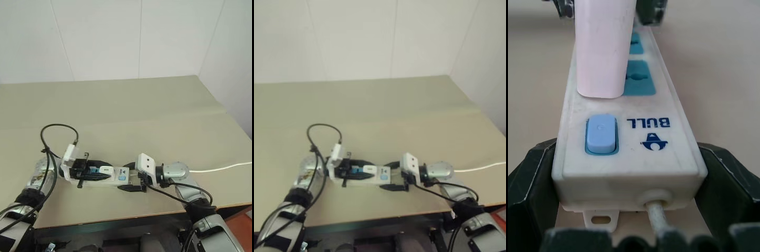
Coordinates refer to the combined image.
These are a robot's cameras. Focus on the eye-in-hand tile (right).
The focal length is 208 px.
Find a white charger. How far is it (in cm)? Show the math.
Pixel: (601, 47)
Opposite edges: (576, 49), (629, 49)
Size in the image = 629 - 576 = 53 px
Actual size ≈ 2.2 cm
Distance = focal length · actual size / size in the image = 208 · 2.2 / 53 = 8.6 cm
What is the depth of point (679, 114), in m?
0.090
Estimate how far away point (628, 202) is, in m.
0.080
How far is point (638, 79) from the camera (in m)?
0.109
